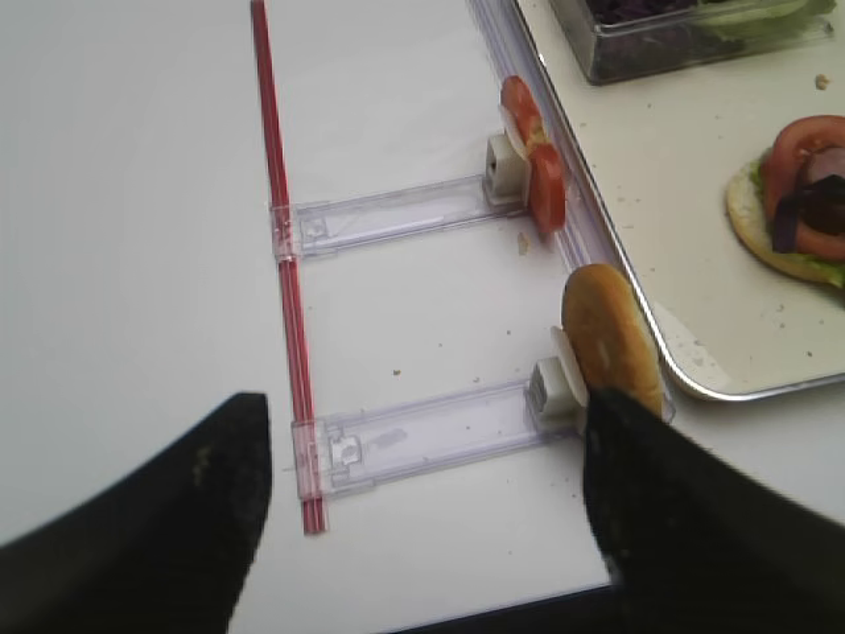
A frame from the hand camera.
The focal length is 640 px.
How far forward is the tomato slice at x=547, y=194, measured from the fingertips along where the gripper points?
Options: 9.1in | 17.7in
9.1in

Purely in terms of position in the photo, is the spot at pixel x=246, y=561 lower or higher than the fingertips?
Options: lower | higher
lower

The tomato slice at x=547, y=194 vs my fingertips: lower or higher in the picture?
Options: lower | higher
higher

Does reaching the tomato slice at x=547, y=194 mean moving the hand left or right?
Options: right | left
right

